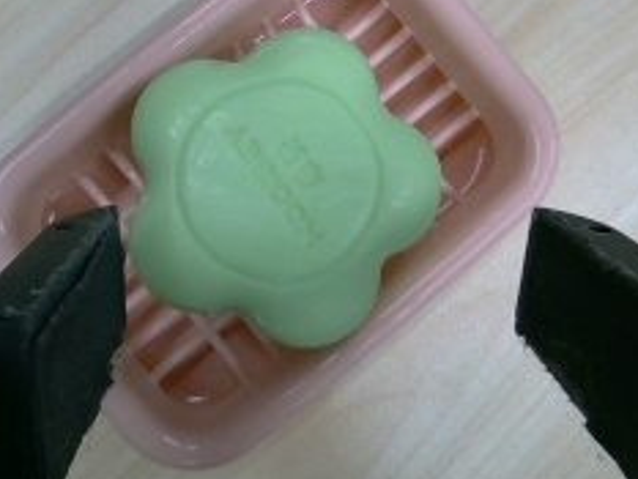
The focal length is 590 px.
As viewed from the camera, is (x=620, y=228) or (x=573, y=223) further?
(x=620, y=228)

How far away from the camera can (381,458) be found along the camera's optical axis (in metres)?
0.17

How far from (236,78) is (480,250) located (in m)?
0.07

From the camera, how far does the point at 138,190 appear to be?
14.3 cm

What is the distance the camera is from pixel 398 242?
0.391 ft

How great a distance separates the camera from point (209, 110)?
0.11 meters

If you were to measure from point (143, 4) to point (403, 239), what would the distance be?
10.0cm

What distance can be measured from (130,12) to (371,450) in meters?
0.14

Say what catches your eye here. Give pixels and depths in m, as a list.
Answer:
- green flower-shaped soap (286, 182): 0.113 m
- pink ribbed soap dish (499, 97): 0.141 m

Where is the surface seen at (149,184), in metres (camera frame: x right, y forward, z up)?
(-0.033, 0.114, 0.011)

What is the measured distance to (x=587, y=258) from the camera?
86 mm

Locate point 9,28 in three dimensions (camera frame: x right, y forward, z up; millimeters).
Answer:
(-85, 154, 58)

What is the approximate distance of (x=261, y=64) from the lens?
0.378 feet

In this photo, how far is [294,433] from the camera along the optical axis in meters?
0.17

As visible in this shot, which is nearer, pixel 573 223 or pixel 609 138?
pixel 573 223

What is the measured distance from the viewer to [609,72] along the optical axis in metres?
0.17

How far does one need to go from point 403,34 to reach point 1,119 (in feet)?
0.36

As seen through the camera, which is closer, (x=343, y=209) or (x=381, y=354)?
(x=343, y=209)
